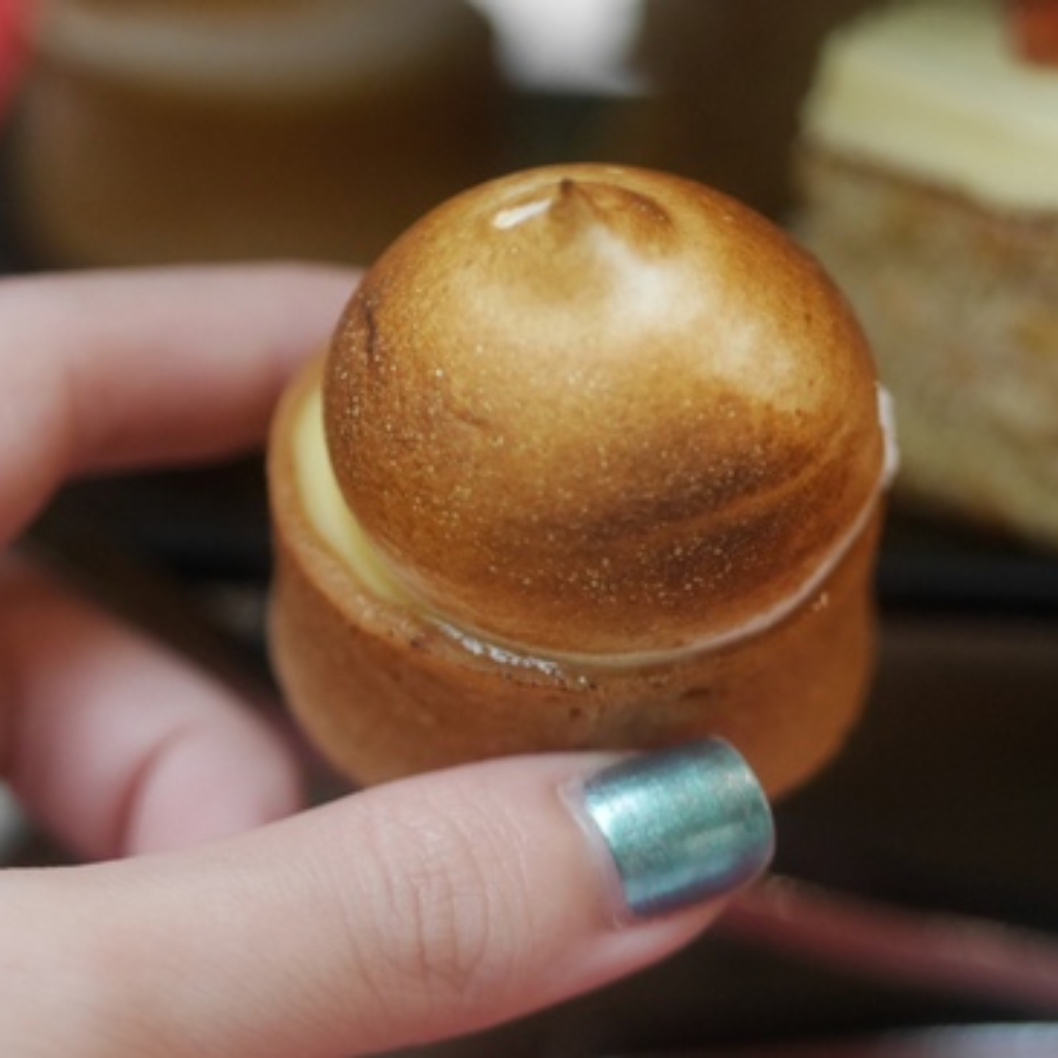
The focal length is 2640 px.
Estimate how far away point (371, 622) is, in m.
0.221
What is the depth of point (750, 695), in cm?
22.3
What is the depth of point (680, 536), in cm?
20.3
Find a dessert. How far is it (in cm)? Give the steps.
Position in the image: (582, 489)
Opposite edges: (276, 663), (854, 328)
Apparent size = sqrt((854 - 276)^2 + (663 - 328)^2) = 668 px
Physical size ≈ 5.2 cm
Distance = focal length * physical size / apparent size = 2640 * 5.2 / 668 = 20.6 cm
